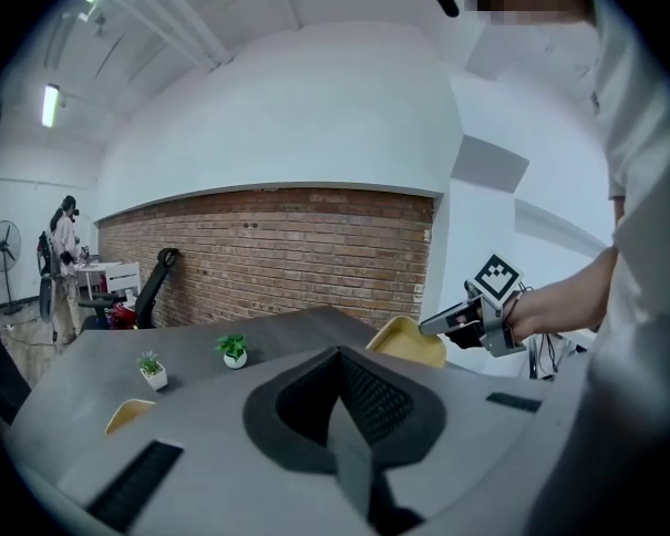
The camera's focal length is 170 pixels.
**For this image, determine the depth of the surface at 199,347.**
Close to 43 cm.

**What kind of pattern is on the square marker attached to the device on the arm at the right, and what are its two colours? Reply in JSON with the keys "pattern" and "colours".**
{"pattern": "blocky square grid, like a fiducial tag", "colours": ["black", "white"]}

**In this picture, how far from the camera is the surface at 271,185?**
Depth: 86 cm.

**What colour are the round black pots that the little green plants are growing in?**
The pots are white, not black.

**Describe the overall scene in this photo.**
A wide, fisheye-like view shows a grey table in a bright room with high white walls and a brick section. Small potted plants and yellow tray-like items are on or over the table, and an arm wearing a gripper device reaches in from the right. In the background on the left, a person stands near a white desk, an office chair and a fan.

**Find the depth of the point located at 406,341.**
Roughly 30 cm.

